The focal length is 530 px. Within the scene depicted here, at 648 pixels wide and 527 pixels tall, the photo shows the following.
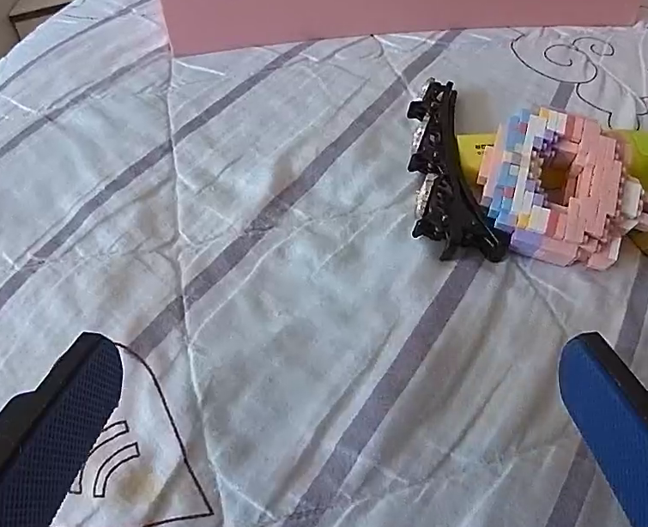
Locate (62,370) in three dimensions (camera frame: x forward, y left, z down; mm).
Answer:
(95, 52, 23)

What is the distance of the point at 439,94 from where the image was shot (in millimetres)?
213

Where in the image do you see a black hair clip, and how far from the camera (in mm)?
[446, 178], 181 mm

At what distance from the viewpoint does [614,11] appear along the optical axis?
26.1 centimetres

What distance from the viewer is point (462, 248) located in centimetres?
17.4

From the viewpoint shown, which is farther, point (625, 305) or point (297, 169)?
point (297, 169)

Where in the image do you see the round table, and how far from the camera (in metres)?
(263, 520), 0.124 metres

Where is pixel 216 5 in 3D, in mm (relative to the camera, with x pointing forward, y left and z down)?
(241, 55, -129)

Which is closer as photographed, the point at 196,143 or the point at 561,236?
the point at 561,236

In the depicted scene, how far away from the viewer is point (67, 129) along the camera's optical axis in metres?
0.222

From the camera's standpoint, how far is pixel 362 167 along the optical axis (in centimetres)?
20.0

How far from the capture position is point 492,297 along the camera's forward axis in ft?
0.533

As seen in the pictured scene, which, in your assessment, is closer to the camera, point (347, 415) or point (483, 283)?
point (347, 415)

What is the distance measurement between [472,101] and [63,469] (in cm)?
21.2

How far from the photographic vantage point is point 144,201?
0.634 feet

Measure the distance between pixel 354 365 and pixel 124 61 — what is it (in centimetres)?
20.9

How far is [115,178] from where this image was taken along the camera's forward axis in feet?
0.658

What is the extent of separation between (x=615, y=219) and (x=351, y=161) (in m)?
0.102

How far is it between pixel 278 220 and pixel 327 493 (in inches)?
3.79

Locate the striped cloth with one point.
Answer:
(221, 221)
